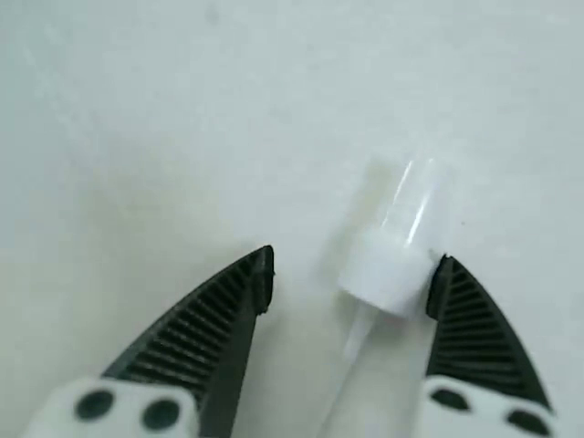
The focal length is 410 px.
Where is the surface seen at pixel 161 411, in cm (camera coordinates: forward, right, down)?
(7.3, -2.4, 3.4)

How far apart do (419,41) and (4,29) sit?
7.20 inches

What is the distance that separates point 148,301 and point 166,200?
0.040 m

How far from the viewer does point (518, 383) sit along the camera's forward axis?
0.080 meters

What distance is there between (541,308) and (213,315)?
0.104 m

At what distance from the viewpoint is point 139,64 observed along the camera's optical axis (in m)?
0.171

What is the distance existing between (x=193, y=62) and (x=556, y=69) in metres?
0.132

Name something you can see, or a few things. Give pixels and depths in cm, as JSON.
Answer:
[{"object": "table", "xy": [138, 109], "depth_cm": 16.8}]

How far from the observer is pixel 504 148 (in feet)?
0.459

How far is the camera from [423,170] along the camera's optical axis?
140 mm

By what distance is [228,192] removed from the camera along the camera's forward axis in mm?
157

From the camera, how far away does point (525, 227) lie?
0.450 ft

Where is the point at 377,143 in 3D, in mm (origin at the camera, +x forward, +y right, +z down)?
(149, 28, -27)

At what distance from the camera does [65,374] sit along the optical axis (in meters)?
0.160

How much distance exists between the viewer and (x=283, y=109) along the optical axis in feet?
0.509
